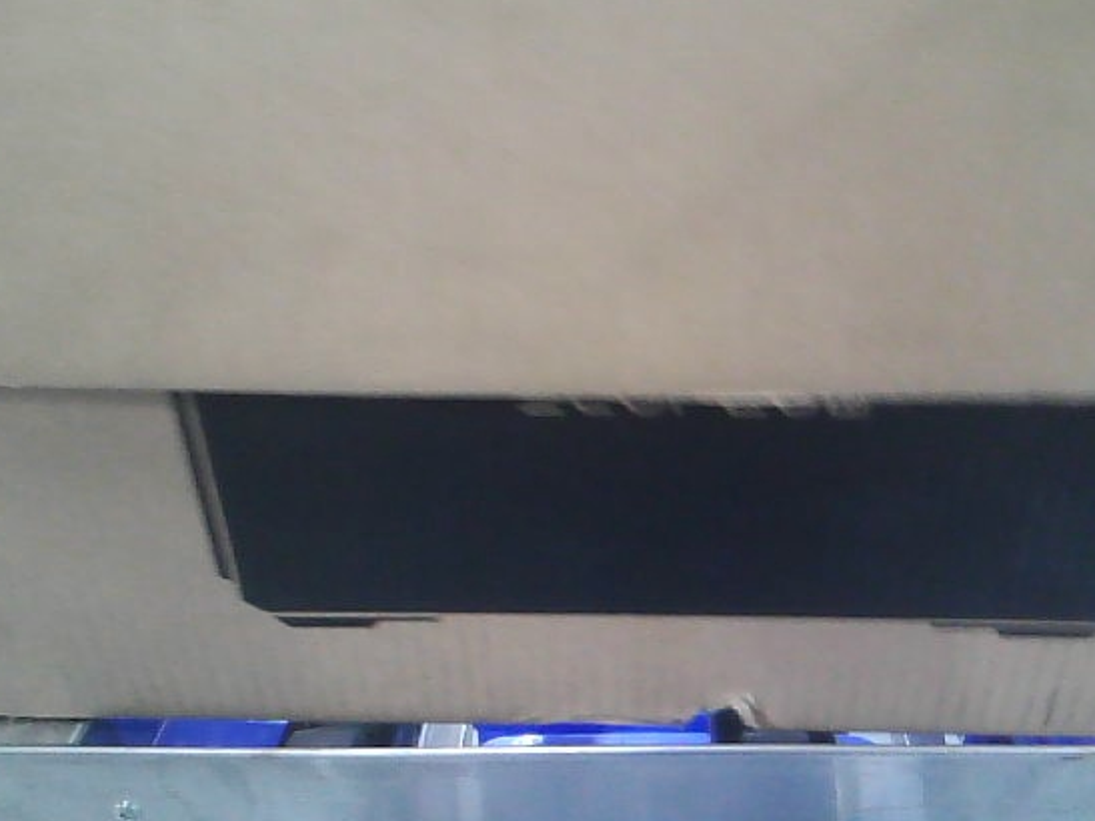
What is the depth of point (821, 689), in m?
0.283
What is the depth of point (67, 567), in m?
0.264
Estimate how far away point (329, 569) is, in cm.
26.3
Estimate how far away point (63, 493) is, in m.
0.252
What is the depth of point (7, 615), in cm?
27.4
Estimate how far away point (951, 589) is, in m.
0.264
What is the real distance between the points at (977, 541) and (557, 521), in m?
0.110
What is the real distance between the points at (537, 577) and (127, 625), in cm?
11.7
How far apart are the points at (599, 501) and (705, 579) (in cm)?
3.7
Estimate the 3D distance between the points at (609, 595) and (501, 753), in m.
0.063
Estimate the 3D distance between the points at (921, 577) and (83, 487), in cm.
21.9
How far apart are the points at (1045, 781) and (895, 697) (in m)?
0.055
